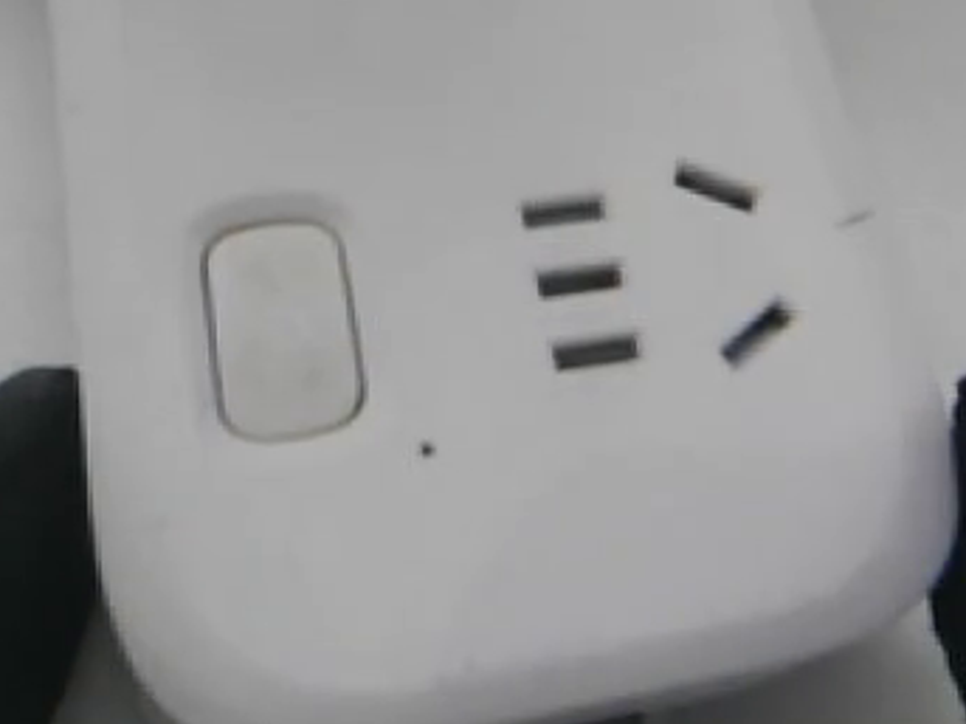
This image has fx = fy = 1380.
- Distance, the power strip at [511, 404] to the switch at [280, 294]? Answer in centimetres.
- They're about 2.0cm apart.
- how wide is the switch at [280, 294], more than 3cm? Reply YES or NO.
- NO
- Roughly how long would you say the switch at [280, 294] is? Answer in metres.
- I'd put the switch at [280, 294] at 0.018m.
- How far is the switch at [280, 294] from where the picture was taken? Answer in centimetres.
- It's 11.1cm away.
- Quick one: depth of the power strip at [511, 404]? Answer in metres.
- Looks like 0.110m.
